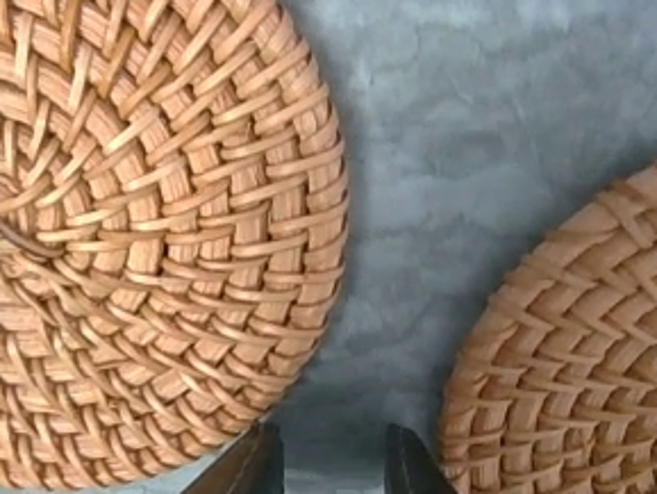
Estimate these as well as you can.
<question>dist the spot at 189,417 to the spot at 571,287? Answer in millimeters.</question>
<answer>Around 62 millimeters, point to point.</answer>
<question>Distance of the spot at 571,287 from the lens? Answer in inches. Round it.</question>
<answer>I'd say 5 inches.</answer>
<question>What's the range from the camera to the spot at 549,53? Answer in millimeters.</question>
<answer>Maybe 122 millimeters.</answer>
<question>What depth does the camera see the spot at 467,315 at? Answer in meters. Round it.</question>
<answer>Around 0.14 meters.</answer>
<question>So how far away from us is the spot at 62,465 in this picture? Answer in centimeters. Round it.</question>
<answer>Roughly 14 centimeters from the viewpoint.</answer>
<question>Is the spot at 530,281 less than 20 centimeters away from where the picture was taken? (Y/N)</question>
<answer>Y.</answer>
